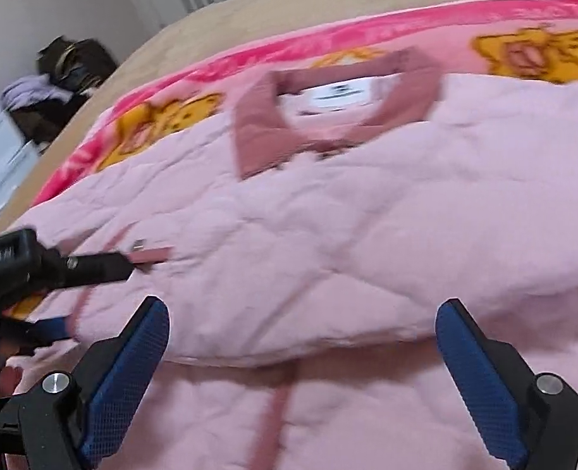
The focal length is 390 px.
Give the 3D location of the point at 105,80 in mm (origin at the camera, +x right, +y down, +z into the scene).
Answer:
(-1040, -843, 1872)

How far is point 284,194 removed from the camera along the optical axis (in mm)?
250

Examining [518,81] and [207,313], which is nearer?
[207,313]

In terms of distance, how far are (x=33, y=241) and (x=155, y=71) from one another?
36.59 inches

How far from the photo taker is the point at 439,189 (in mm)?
209

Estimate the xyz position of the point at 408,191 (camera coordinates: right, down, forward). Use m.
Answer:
(0.070, -0.025, 0.218)

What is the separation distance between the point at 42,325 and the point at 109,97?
890 mm

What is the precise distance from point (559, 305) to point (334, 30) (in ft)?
1.950

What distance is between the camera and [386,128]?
328 mm

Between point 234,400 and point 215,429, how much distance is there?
0.022 metres

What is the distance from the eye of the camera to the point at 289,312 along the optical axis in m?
0.204

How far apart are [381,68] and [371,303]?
13.07 inches

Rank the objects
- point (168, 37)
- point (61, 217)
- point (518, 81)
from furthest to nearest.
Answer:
1. point (168, 37)
2. point (61, 217)
3. point (518, 81)

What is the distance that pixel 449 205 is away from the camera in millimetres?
199

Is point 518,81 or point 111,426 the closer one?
point 111,426

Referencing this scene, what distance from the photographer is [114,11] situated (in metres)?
2.548

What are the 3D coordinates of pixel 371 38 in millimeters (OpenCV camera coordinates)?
(130, -308, 548)

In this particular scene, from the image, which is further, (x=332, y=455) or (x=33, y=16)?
(x=33, y=16)

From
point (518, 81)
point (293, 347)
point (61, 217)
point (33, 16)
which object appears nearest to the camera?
point (293, 347)

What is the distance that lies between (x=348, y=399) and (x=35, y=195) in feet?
2.433

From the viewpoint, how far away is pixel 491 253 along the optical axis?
0.558 feet

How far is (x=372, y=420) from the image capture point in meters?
0.176

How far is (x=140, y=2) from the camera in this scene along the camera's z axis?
2.806m
